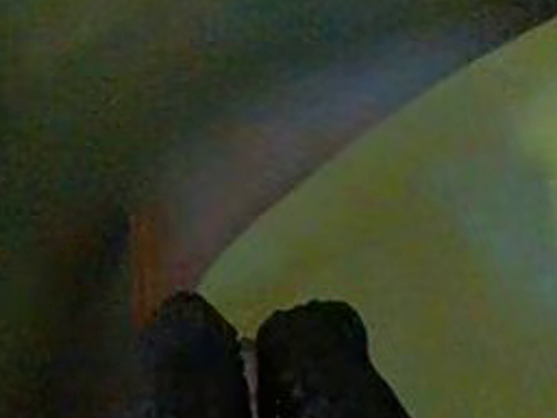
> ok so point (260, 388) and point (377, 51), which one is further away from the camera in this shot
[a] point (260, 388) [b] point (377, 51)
[b] point (377, 51)
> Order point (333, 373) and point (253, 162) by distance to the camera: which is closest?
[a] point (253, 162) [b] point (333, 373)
[b] point (333, 373)
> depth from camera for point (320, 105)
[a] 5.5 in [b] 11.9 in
[b] 11.9 in
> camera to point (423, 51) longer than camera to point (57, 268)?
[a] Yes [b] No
[a] Yes
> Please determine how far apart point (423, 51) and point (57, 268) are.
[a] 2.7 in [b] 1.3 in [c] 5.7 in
[c] 5.7 in
